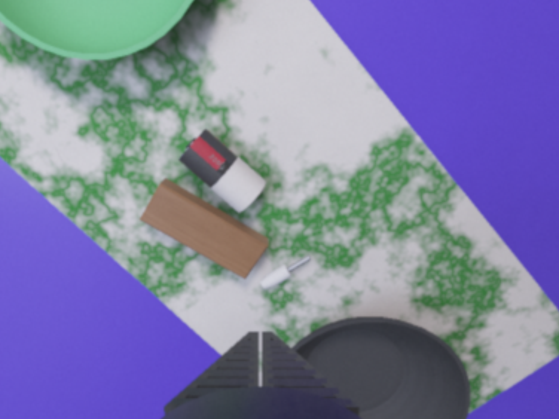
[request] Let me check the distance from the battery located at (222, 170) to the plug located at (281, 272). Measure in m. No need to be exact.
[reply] Straight line: 0.09m.
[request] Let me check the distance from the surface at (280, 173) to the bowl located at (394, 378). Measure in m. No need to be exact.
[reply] Straight line: 0.18m.
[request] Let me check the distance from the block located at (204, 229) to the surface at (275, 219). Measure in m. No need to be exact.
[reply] Straight line: 0.05m.
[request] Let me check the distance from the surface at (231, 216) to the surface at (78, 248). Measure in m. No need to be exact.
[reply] Straight line: 0.11m.
